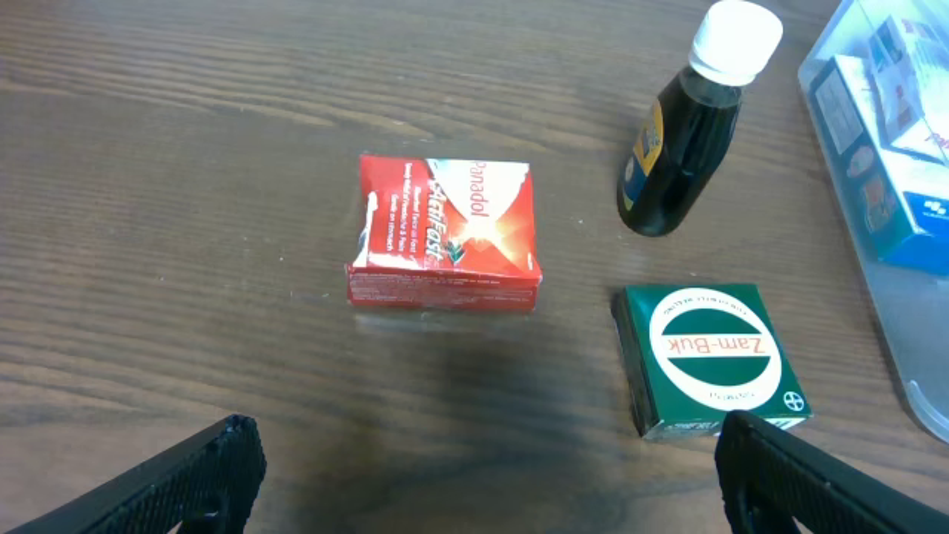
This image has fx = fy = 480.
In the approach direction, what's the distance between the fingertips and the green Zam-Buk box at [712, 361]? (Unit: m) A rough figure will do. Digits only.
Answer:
0.09
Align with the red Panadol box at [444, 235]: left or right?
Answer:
left
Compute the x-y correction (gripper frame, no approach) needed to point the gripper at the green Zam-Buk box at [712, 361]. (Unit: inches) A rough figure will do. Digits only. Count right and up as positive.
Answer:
[4, -2]
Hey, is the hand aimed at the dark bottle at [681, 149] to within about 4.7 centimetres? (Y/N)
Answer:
N
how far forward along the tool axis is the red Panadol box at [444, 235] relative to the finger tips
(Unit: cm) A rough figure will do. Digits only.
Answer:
13
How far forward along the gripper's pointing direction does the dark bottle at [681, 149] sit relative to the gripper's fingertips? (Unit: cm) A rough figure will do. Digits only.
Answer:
15
